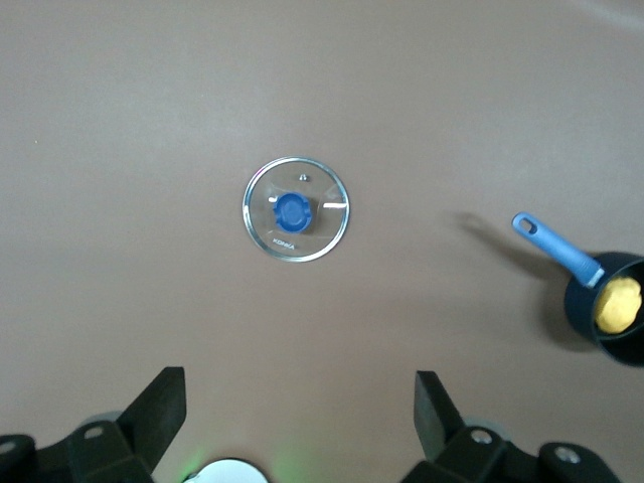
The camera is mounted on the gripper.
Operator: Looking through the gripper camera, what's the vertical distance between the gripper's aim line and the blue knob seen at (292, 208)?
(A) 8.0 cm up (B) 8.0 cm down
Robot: A
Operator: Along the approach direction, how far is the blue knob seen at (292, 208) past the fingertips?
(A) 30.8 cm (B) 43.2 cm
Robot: B
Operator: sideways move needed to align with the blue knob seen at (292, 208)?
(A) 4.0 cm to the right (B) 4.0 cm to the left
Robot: B
